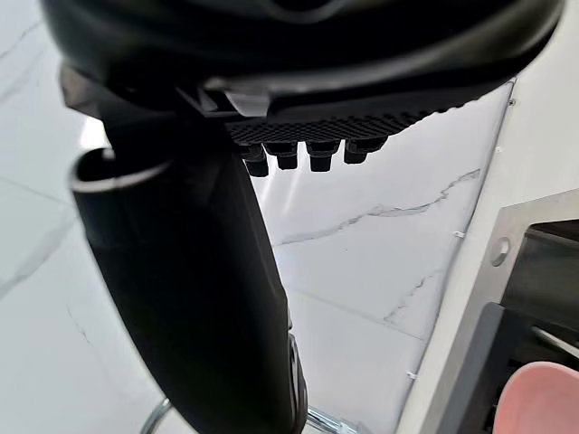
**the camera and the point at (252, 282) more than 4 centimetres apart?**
yep

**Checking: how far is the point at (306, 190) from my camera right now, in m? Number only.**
0.465

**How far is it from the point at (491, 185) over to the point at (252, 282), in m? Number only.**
0.442

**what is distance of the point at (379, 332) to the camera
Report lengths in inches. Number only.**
16.3

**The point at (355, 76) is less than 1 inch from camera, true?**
nope

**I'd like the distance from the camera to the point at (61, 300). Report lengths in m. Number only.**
0.464

